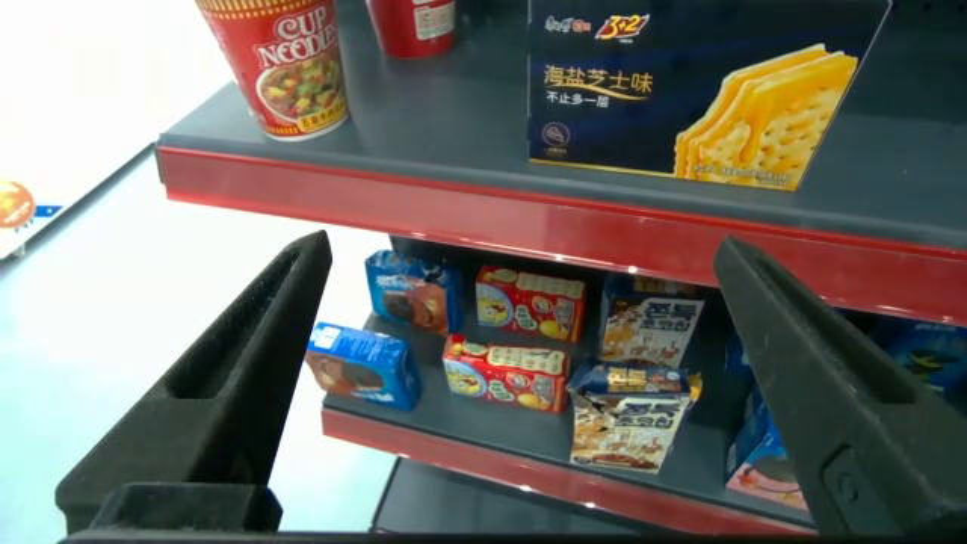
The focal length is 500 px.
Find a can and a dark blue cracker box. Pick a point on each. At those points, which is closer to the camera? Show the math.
Can: at (277, 35), depth ≈ 30.2 cm
Dark blue cracker box: at (686, 89), depth ≈ 26.5 cm
Depths: 26.5 < 30.2
Closer to the camera: dark blue cracker box
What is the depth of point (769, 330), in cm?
10.3
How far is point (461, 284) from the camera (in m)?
0.695
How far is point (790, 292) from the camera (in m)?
0.103
